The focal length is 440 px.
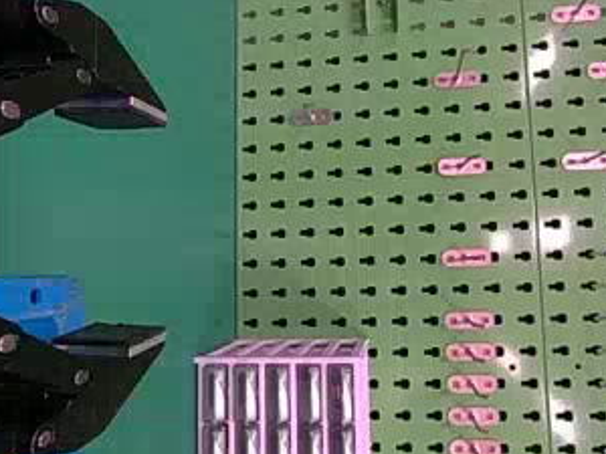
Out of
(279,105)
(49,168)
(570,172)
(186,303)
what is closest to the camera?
(49,168)

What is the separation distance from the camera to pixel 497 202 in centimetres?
67.5

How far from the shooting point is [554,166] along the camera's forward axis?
684 mm

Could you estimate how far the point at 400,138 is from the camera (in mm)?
717

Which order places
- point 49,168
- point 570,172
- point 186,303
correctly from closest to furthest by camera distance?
point 49,168 < point 186,303 < point 570,172

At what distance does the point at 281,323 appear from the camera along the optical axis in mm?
760

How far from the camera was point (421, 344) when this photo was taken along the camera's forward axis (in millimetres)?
684

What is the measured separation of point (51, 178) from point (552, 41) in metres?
0.735

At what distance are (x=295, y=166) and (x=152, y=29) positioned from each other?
305 millimetres

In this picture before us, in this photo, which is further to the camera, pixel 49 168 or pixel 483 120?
pixel 483 120

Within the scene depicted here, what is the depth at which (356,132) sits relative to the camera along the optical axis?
0.734 metres

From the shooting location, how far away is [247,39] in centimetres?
78.8

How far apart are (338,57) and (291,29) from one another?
0.100 metres

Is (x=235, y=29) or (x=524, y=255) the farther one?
(x=235, y=29)

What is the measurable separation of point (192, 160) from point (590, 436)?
2.358 feet

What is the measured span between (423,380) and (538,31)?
23.83 inches

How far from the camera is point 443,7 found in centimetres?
71.9

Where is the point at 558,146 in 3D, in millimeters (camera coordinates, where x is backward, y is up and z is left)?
(-661, 131, -413)

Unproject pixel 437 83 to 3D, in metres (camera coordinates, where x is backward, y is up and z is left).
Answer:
(-0.710, 0.241, -0.226)

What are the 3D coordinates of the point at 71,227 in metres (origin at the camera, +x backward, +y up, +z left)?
(-0.395, 0.000, 0.196)

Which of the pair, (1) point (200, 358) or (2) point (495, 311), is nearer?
(1) point (200, 358)

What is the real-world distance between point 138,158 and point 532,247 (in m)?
0.576

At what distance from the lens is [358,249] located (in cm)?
71.7
